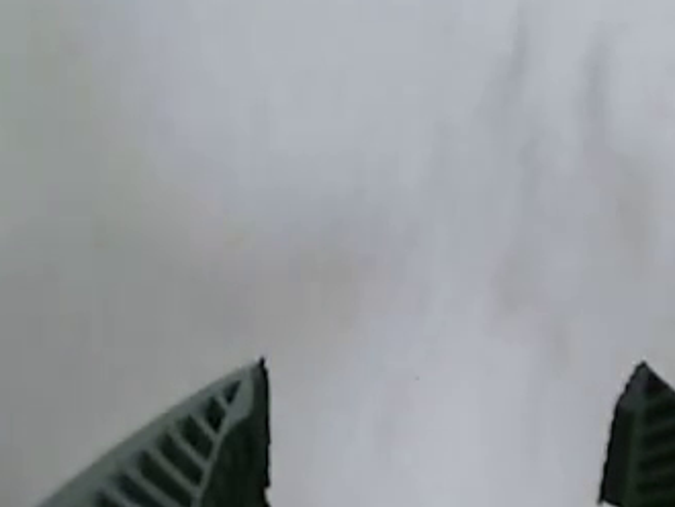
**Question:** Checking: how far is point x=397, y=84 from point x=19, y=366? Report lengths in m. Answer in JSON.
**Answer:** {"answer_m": 0.101}

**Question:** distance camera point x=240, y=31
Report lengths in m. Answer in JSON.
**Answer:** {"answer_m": 0.208}

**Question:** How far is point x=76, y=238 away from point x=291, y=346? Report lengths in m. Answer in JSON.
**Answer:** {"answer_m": 0.054}

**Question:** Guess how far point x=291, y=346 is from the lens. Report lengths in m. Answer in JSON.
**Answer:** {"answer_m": 0.192}

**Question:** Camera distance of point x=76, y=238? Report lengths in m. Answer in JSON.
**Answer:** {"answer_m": 0.202}

